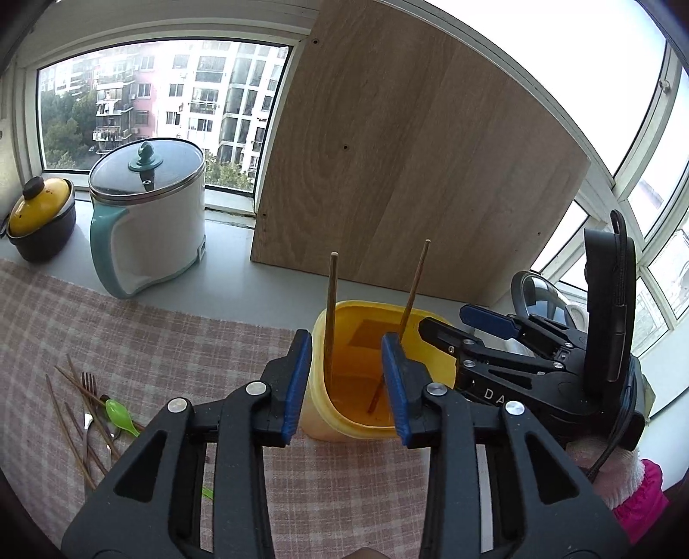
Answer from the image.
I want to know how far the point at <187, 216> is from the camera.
11.1 inches
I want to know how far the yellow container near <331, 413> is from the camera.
6.2 inches
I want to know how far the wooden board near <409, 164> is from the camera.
12.9 inches
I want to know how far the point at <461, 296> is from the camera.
19.9 inches
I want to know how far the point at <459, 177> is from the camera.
13.6 inches
